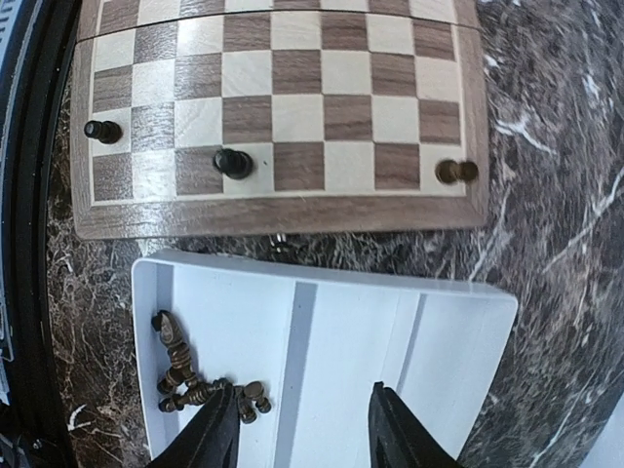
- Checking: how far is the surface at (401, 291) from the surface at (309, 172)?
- 91 mm
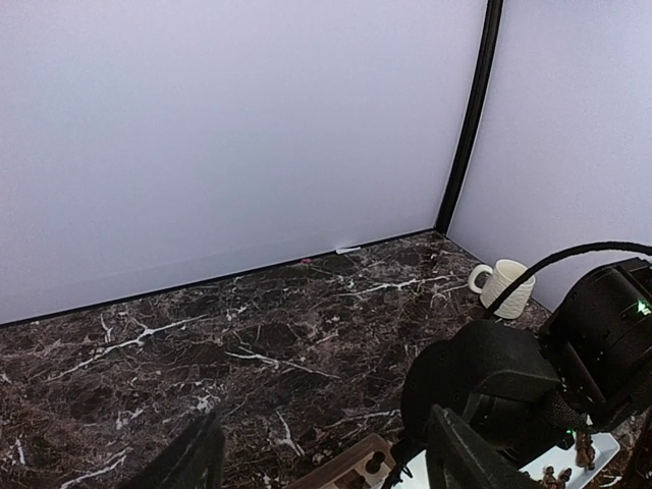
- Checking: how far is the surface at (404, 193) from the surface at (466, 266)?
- 233 mm
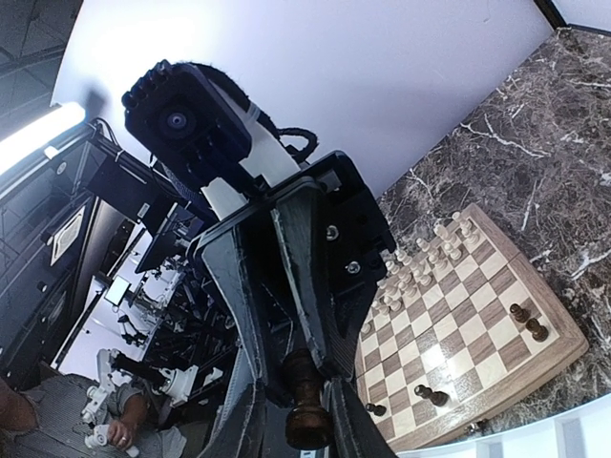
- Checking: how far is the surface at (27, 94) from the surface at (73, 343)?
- 2637 mm
